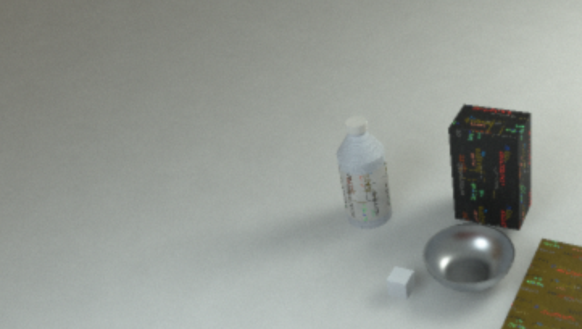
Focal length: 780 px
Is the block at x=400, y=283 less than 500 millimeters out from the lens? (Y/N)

N

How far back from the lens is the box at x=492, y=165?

1065 millimeters

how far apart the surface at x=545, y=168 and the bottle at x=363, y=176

319 millimeters

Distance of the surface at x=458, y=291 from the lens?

1009 millimeters

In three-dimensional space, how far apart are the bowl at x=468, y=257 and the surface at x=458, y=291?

83 millimeters

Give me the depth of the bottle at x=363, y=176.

1122 millimeters

